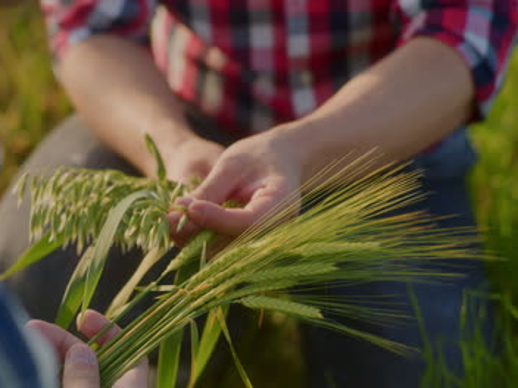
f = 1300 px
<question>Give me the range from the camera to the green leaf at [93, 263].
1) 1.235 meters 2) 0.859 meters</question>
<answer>1</answer>
